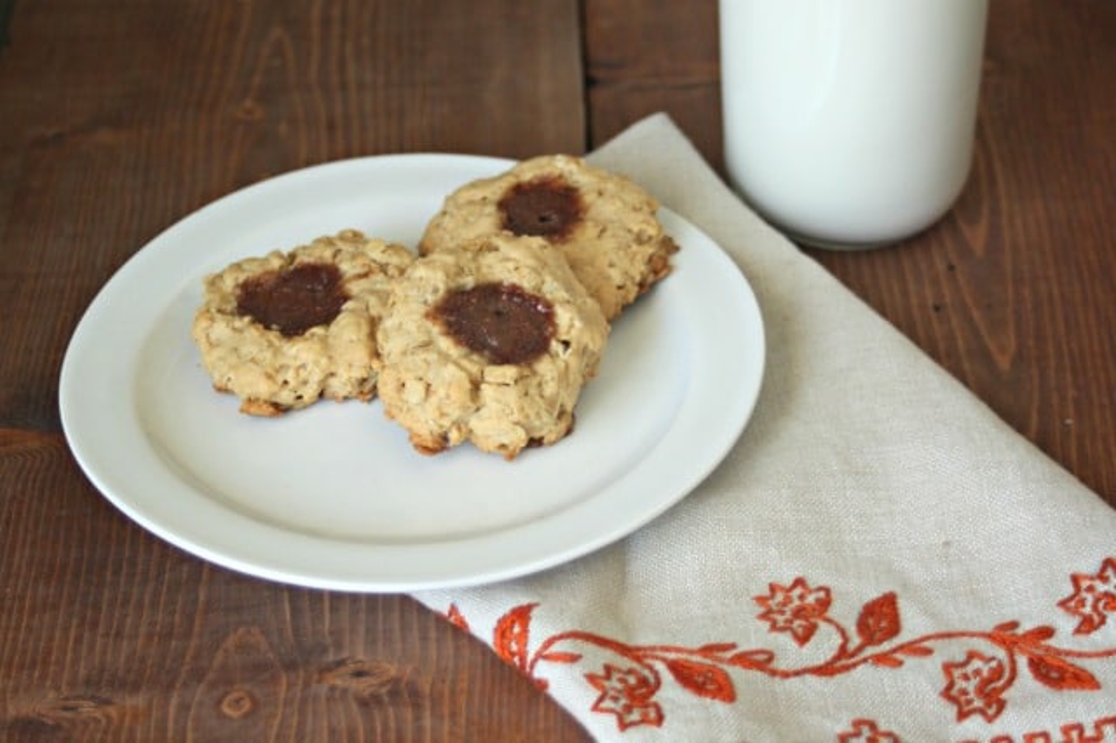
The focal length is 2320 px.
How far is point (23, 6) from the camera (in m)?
0.858
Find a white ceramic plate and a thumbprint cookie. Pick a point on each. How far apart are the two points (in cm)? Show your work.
White ceramic plate: at (363, 459), depth ≈ 63.8 cm
Thumbprint cookie: at (567, 224), depth ≈ 67.7 cm
Gap in the image plane ≈ 8.8 cm
Depth gap = 67.7 - 63.8 = 3.9 cm
Straight-line distance = √(gap in the image plane² + depth gap²) = √(8.8² + 3.9²) = 9.6 cm
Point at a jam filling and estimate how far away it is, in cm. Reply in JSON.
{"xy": [497, 321], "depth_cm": 63.4}
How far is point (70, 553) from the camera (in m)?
0.631
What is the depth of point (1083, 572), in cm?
60.3
